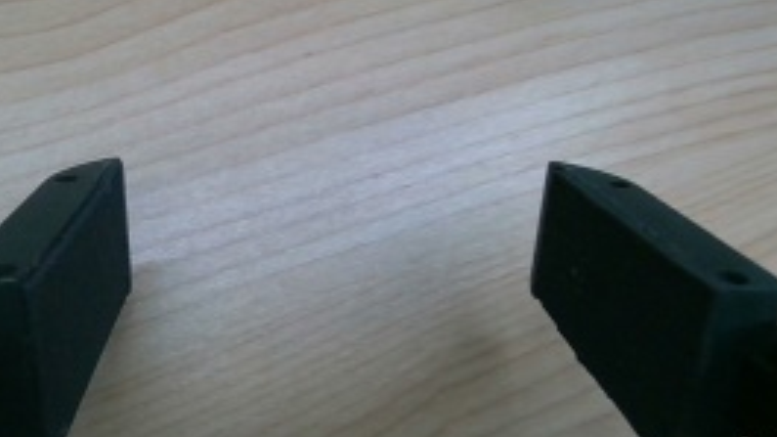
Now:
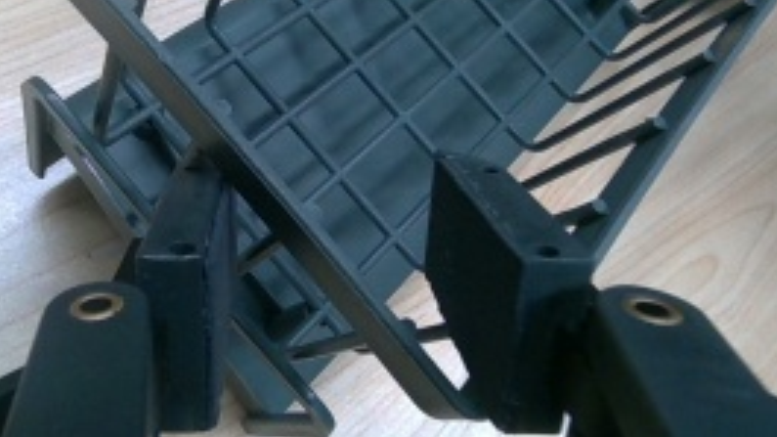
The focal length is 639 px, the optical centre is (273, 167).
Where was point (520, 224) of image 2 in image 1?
on the gripper
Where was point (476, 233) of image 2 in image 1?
on the gripper
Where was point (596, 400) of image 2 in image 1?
on the gripper
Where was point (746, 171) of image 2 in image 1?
out of view
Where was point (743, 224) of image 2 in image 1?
out of view
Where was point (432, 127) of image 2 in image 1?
out of view
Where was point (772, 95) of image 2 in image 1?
out of view
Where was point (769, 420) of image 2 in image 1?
on the gripper
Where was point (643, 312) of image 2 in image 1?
on the gripper
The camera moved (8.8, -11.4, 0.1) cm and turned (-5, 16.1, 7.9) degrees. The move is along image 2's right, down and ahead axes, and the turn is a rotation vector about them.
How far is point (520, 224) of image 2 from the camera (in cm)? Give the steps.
Match in image 1: it moves with the camera, so can't triangulate
Depth by eye ≈ 7.9 cm
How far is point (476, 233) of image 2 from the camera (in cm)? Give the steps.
Match in image 1: it moves with the camera, so can't triangulate
Depth by eye ≈ 8.4 cm
